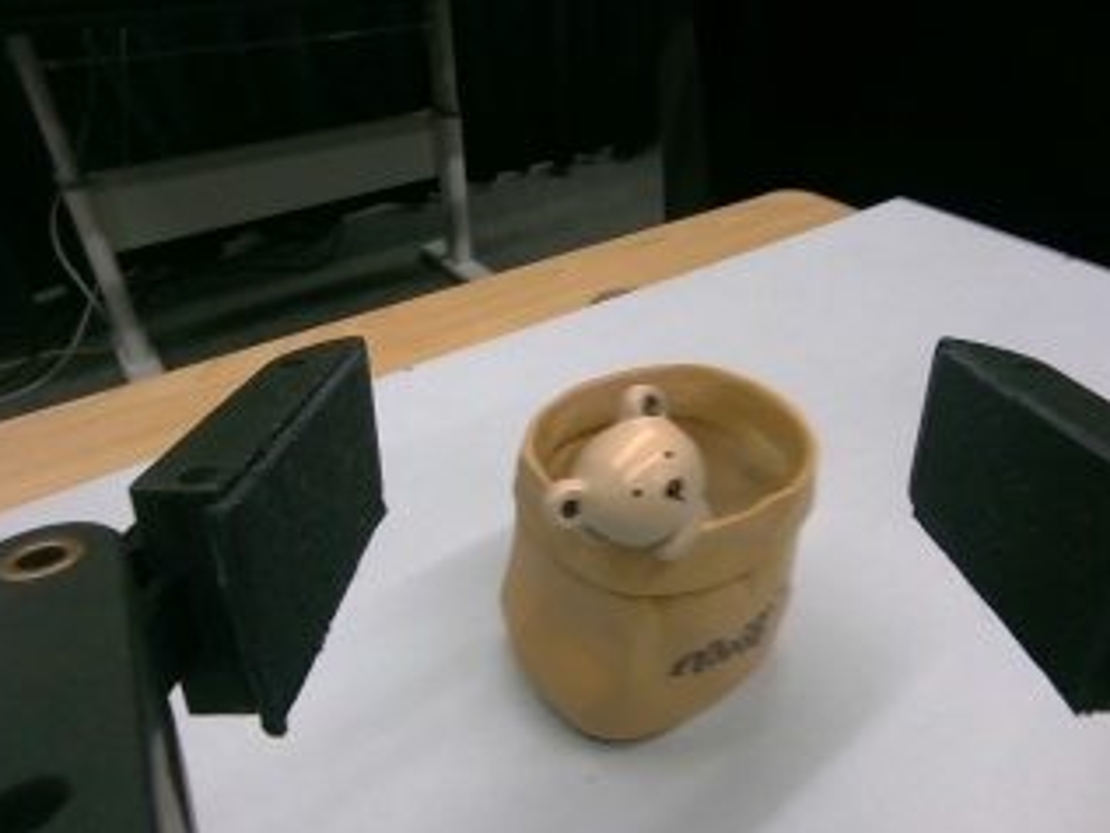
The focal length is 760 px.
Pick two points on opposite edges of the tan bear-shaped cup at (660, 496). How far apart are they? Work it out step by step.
Real size ≈ 10.8 cm
Opposite edges: (612, 739), (687, 365)
Size in the image = √((687 - 612)² + (739 - 365)²) = 381 px
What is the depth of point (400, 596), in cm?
25.6
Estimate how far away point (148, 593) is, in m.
0.070
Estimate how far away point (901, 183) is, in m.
1.014
